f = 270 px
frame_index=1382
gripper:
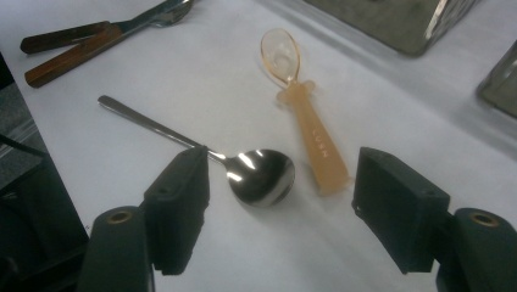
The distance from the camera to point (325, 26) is 22 cm.
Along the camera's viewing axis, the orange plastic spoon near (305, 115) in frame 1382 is 17 cm out.
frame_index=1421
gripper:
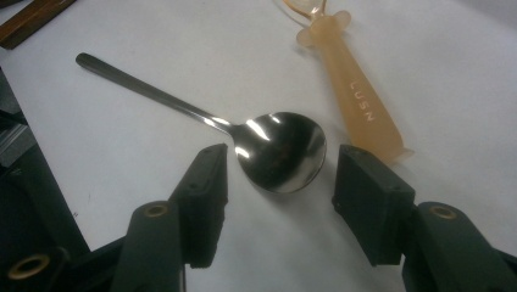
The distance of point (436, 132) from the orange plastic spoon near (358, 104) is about 4 cm.
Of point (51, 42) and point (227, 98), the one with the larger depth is point (51, 42).
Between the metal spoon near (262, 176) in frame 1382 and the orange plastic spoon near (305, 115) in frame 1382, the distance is 5 cm.
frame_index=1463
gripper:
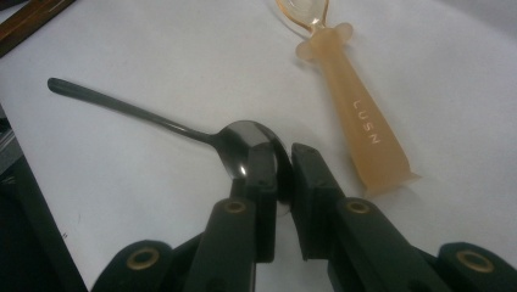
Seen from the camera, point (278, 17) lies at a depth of 15 cm.
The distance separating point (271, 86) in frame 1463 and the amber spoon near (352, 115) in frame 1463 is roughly 5 cm.
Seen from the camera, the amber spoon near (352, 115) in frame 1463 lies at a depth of 11 cm.
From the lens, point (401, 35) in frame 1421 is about 13 cm away.
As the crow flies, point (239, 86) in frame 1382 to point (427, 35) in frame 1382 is 13 cm.
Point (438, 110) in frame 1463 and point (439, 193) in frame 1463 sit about 4 cm from each other.
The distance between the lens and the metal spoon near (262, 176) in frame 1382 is 15 cm.
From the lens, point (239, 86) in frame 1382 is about 21 cm away.
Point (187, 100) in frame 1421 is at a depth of 15 cm.
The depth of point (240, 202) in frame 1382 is 17 cm.
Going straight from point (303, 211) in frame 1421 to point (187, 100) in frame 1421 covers 9 cm.
